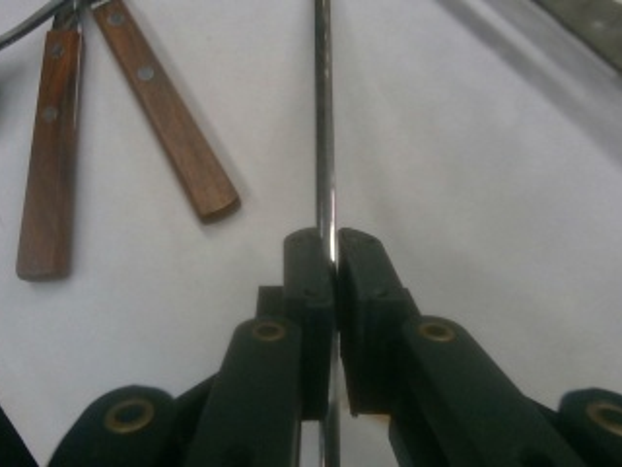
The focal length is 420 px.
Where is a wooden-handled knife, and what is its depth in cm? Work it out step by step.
Pixel: (201, 174)
Edge pixels: (147, 114), (180, 97)
Apparent size = sqrt((180 - 147)^2 + (114 - 97)^2) = 37 px
Actual size ≈ 1.3 cm
Depth = focal length * actual size / apparent size = 420 * 1.3 / 37 = 14.8 cm
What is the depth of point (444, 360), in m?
0.062
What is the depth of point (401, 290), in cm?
7.7
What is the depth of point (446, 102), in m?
0.157
